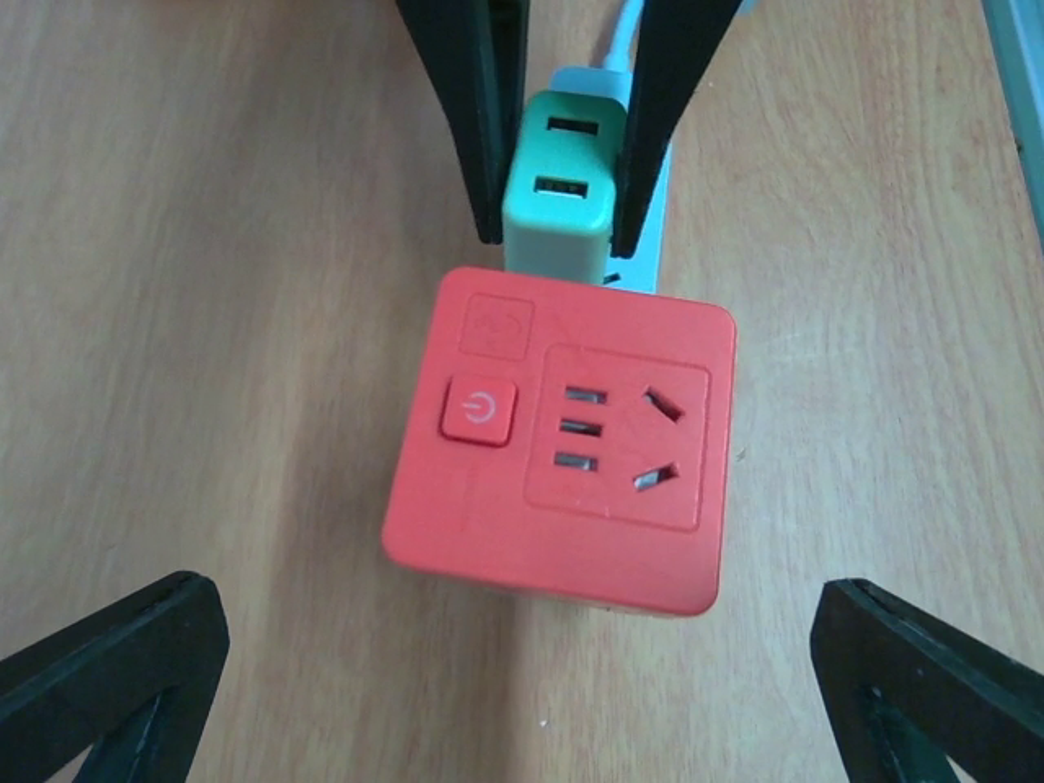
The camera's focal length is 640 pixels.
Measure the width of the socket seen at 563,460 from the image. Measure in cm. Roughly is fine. 6cm.
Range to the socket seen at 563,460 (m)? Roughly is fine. 0.12m.
